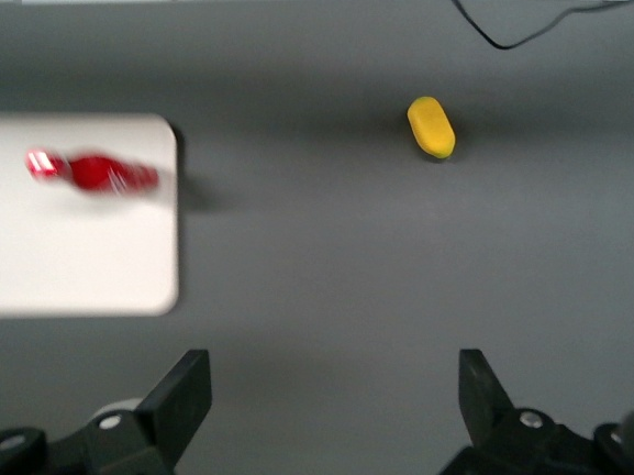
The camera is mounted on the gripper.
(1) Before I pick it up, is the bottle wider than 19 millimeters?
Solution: yes
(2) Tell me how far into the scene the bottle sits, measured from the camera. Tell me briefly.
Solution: About 455 millimeters from the camera.
